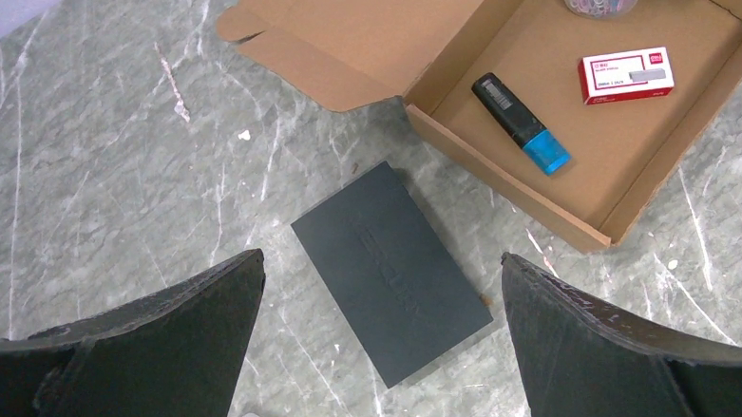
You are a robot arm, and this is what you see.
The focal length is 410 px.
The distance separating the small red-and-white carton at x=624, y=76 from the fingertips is 30.8 cm.
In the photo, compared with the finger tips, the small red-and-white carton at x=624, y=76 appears higher.
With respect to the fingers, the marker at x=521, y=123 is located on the right.
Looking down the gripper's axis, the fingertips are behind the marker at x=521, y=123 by 19.9 cm.
